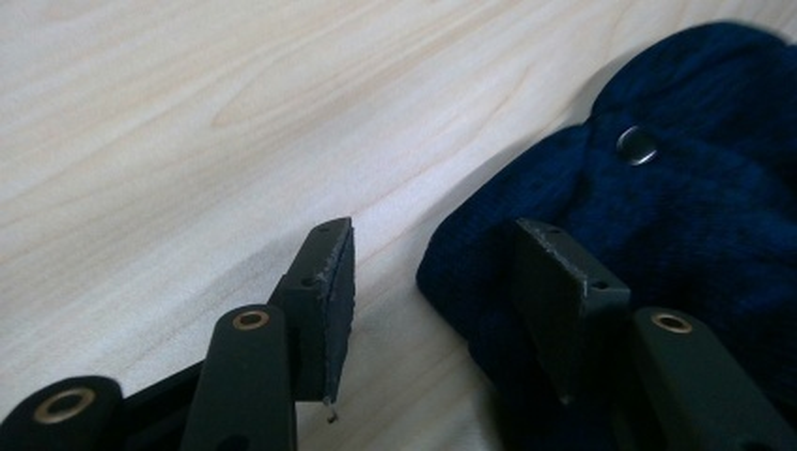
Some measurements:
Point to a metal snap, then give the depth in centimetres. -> (636,145), 11.5 cm
